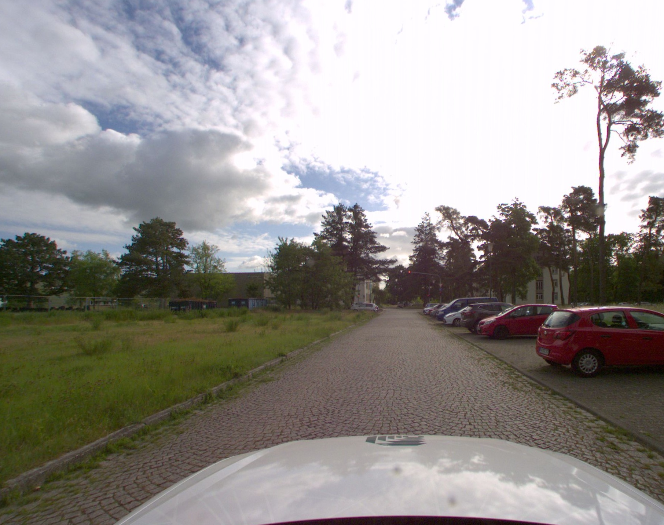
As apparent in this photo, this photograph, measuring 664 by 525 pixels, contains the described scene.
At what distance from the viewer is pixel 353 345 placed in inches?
514

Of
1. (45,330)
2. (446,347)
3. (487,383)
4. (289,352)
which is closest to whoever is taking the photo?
(487,383)

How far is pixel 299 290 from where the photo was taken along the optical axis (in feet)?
154

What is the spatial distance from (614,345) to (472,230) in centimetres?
4440

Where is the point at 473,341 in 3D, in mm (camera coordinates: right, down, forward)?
(5980, 3235, 13919)

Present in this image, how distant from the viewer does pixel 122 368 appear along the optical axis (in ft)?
29.5

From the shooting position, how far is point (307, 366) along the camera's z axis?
30.0ft

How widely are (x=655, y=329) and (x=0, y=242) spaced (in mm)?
109421

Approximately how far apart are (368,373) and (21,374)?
22.7 feet

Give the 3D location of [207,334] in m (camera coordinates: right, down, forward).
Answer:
(-5.51, 3.33, 17.15)

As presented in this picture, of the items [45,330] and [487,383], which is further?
[45,330]

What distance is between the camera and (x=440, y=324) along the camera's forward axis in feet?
84.6

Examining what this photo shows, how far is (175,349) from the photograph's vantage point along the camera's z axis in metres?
12.5

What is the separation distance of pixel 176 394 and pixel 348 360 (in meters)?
4.54

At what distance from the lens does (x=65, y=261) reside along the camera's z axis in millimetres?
90291

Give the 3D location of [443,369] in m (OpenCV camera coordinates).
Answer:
(2.57, 2.42, 7.68)

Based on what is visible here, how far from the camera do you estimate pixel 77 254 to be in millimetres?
88111

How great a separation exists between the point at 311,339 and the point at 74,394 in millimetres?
9050

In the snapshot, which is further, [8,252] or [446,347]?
[8,252]

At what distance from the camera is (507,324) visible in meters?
13.9

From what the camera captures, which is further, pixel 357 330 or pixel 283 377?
pixel 357 330

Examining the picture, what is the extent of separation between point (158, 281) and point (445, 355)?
73531mm

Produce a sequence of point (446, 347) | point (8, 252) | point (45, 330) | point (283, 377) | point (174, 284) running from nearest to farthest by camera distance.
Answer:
1. point (283, 377)
2. point (446, 347)
3. point (45, 330)
4. point (174, 284)
5. point (8, 252)
